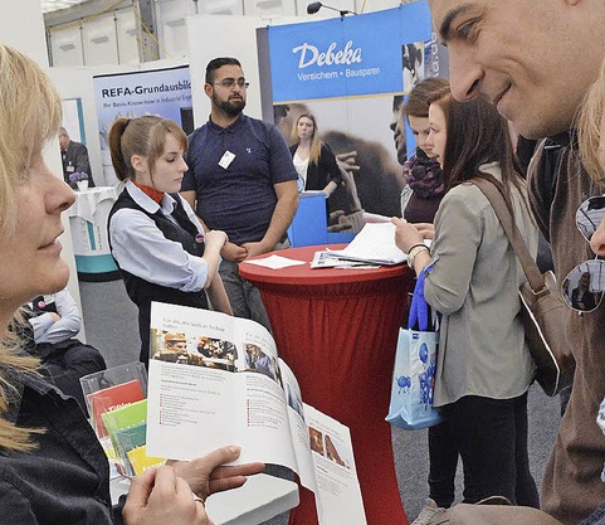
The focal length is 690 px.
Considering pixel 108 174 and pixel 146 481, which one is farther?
pixel 108 174

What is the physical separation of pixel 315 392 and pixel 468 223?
0.72 metres

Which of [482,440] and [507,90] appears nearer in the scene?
[507,90]

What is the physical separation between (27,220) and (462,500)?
7.52 feet

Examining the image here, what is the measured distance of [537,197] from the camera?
1.27m

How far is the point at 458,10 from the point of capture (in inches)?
44.2

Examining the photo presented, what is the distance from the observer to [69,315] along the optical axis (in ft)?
9.16

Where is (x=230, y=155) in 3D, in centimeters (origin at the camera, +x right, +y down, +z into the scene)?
(-39, -59, 378)

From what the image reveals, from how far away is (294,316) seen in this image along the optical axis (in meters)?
2.17

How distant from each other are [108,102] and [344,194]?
380 centimetres

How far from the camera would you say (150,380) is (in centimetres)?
109

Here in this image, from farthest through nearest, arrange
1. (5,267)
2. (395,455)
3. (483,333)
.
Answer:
(395,455)
(483,333)
(5,267)

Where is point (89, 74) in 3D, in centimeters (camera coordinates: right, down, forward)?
(-249, -220, 805)

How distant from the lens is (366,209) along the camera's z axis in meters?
5.26

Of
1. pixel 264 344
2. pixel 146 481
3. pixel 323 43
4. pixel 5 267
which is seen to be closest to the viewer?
pixel 5 267

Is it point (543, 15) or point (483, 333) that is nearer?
point (543, 15)

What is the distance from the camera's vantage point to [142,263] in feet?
8.75

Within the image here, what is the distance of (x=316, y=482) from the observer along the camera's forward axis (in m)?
1.22

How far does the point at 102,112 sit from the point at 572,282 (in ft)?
25.0

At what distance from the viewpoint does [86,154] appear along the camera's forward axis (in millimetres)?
7665

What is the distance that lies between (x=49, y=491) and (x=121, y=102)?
24.7ft

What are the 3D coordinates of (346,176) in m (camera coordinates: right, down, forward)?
(0.34, -0.65, 5.27)

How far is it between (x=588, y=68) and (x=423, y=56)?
3.66m
